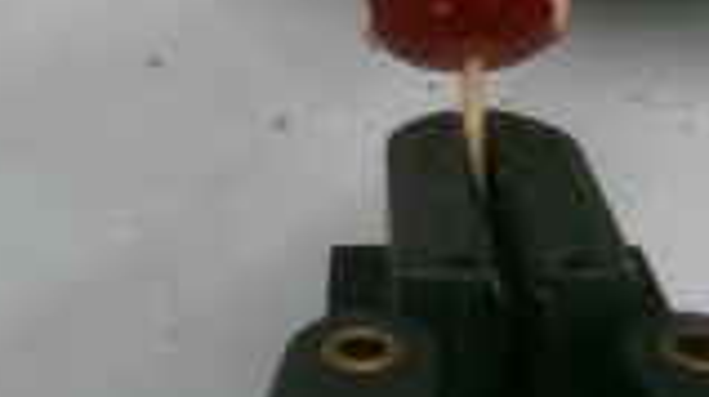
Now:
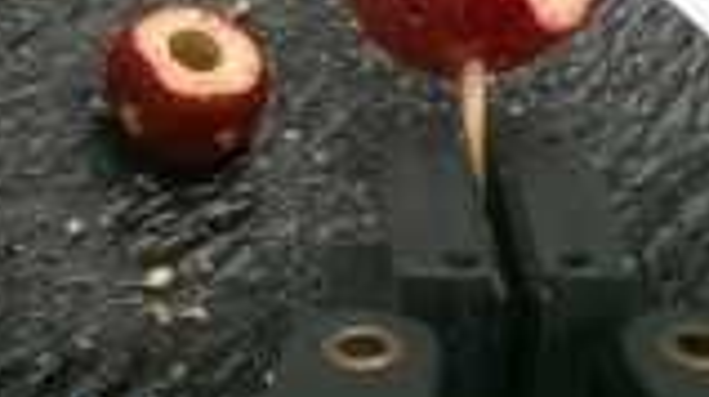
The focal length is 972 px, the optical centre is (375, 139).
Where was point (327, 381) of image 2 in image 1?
on the gripper
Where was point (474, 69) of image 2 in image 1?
on the gripper
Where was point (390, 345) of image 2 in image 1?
on the gripper
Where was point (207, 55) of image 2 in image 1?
out of view
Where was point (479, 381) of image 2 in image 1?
on the gripper
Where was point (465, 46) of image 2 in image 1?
on the gripper
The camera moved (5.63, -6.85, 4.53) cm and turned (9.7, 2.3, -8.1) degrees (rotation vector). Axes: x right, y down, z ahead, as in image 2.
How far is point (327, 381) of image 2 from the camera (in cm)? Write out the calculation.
Match in image 1: it moves with the camera, so can't triangulate
Depth ~ 6.7 cm
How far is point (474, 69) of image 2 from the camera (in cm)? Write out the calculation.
Match in image 1: it moves with the camera, so can't triangulate
Depth ~ 9.2 cm
